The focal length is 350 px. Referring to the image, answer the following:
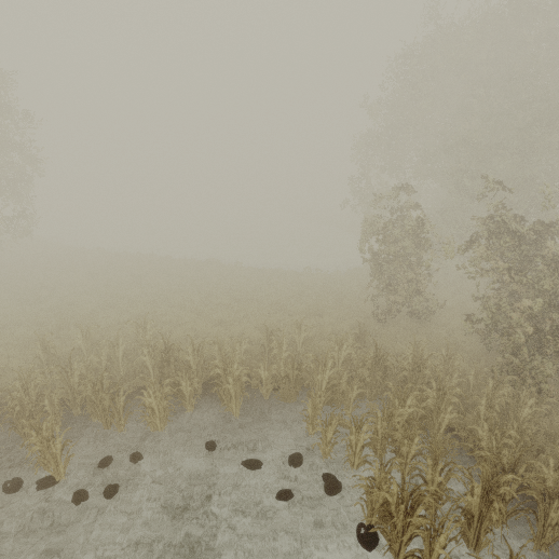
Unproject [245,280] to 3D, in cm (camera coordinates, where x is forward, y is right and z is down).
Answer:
(2207, -222, 9)

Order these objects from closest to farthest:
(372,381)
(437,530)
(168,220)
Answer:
(437,530) → (372,381) → (168,220)

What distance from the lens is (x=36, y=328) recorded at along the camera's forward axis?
13.8 metres

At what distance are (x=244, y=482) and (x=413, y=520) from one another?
3.62m

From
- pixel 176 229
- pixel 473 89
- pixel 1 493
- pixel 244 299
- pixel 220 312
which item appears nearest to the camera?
pixel 1 493

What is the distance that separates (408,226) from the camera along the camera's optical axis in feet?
41.3

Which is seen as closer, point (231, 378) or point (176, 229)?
point (231, 378)

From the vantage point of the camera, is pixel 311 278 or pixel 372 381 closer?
pixel 372 381

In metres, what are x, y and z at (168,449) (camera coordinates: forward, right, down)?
(8.30, -2.79, 4.28)

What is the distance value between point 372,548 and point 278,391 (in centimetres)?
523

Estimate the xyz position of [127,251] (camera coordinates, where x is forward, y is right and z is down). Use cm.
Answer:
(2993, -1339, -236)

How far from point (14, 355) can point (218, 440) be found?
8739 mm

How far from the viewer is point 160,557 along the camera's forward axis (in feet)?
19.3

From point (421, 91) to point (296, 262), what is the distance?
47.4 ft

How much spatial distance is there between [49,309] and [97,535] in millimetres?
12924

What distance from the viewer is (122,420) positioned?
8.35m

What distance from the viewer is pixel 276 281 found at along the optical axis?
71.8ft

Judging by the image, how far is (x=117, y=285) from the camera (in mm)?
19563

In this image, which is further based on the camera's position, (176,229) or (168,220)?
(168,220)

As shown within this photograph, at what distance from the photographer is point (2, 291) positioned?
18252 mm
